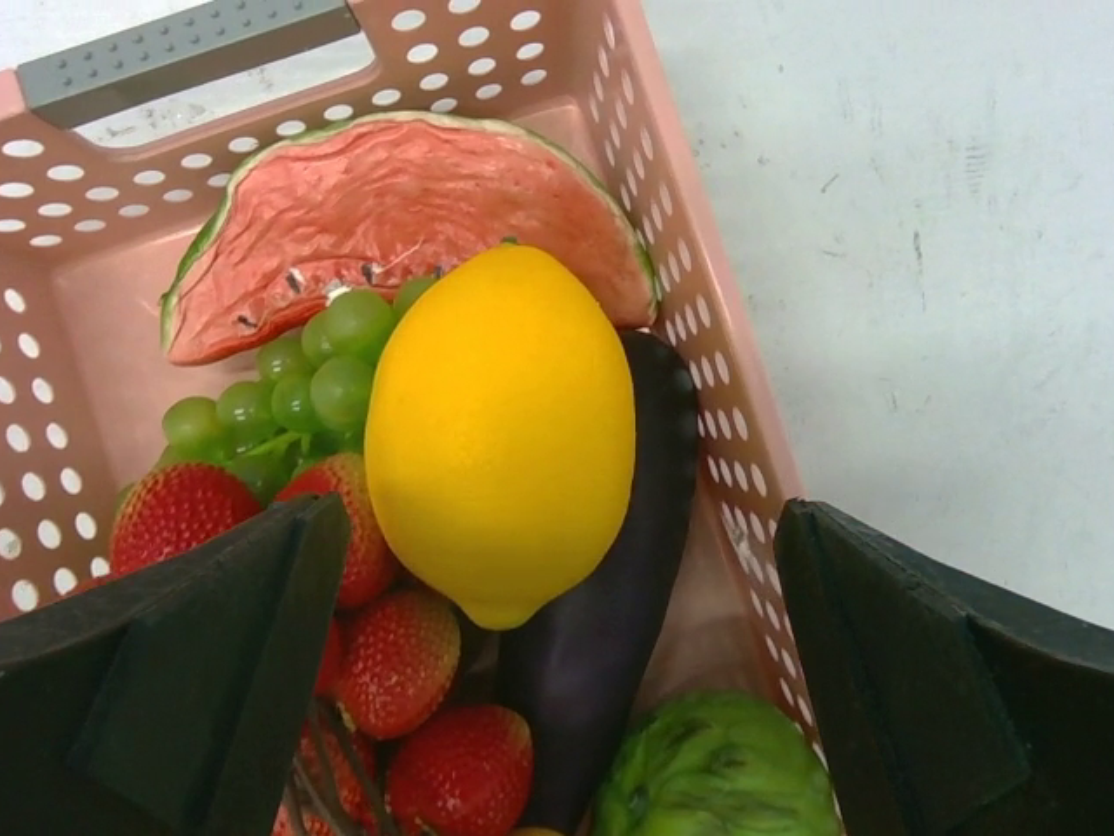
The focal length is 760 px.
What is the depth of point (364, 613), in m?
0.19
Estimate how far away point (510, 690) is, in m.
0.21
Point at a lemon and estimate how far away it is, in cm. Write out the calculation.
Pixel: (500, 427)
Edges: (410, 309), (594, 565)
Size in the image = √((594 − 410)² + (565 − 309)²) = 315 px
True size ≈ 7.1 cm
Depth = focal length × true size ÷ size in the image = 760 × 7.1 ÷ 315 = 17.1 cm
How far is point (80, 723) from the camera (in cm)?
7.1
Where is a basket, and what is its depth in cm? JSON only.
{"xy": [18, 227], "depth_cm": 21.7}
